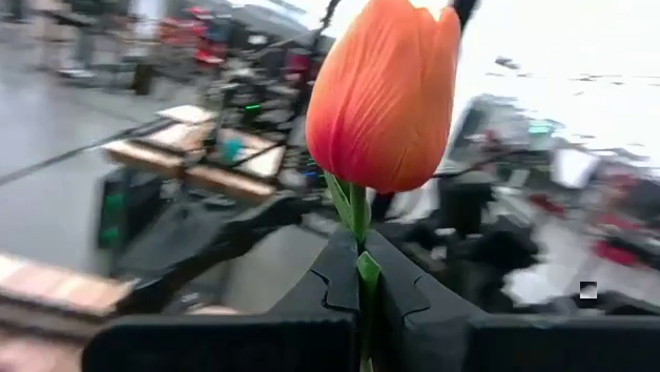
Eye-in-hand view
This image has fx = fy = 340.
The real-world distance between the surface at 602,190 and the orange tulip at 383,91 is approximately sixteen feet.
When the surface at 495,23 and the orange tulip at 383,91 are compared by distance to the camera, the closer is the orange tulip at 383,91.
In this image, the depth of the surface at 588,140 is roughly thirteen feet.
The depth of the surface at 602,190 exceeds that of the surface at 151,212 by five feet.
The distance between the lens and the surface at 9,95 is thirteen feet.
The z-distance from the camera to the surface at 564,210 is thirteen feet.
